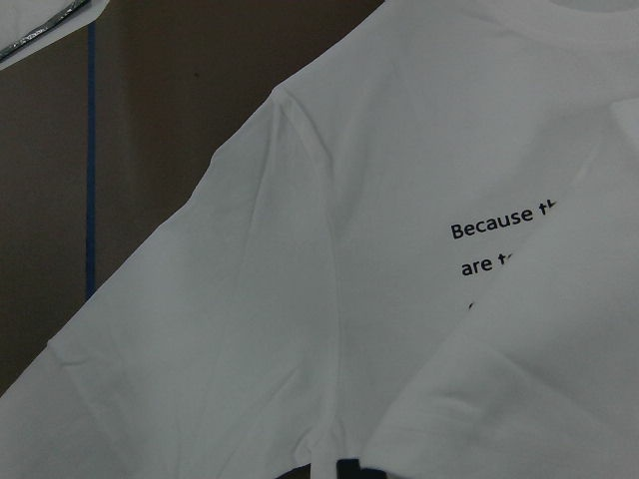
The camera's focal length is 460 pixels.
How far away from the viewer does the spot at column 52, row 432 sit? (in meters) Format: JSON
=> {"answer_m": 0.363}
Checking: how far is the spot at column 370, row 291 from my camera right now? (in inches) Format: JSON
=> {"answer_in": 11.4}
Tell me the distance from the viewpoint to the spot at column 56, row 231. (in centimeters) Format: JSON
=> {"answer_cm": 41.6}
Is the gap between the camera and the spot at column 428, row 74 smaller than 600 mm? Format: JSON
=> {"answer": true}
